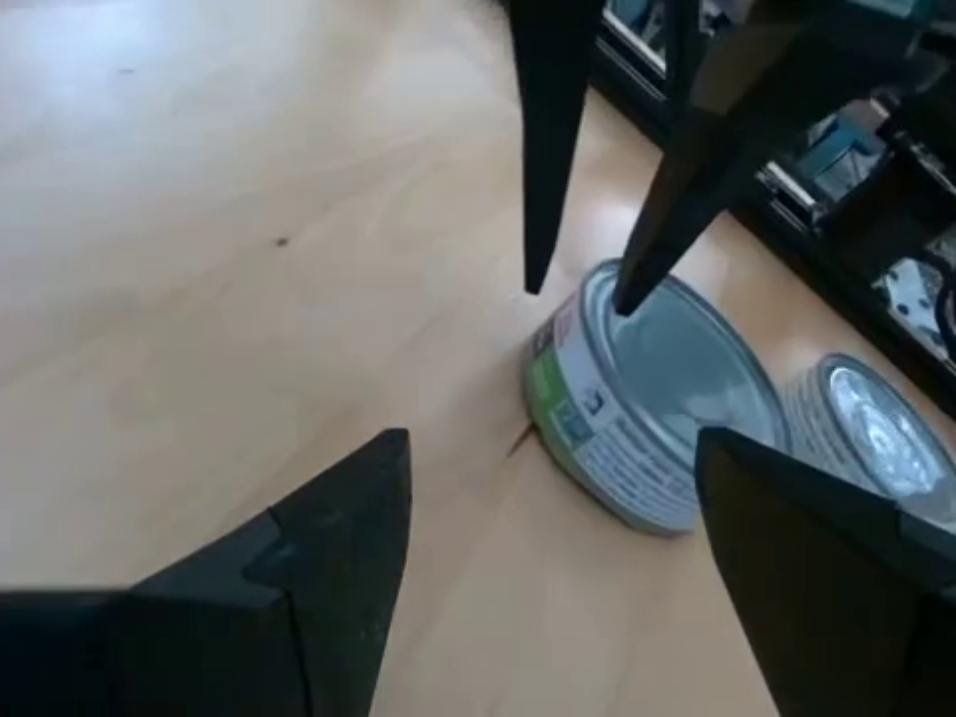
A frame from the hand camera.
Estimate the straight-line distance from the gripper tips to the silver-lidded tin @ (640, 377).
Around 3.0 inches
